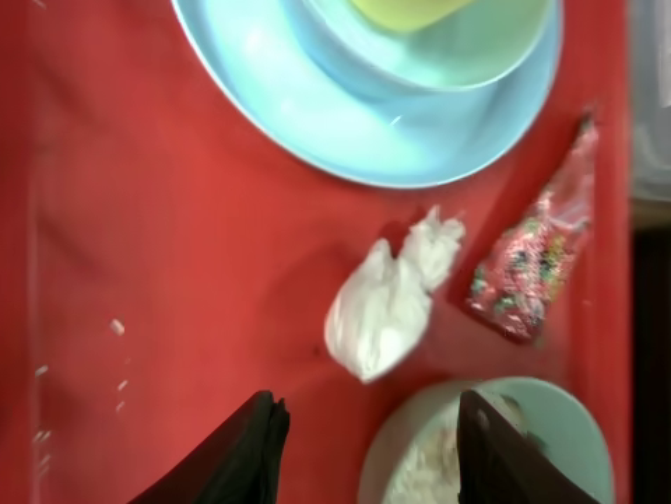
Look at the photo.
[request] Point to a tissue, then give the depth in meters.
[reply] (385, 303), 0.180 m
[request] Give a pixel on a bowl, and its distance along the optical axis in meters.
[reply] (573, 429), 0.195 m
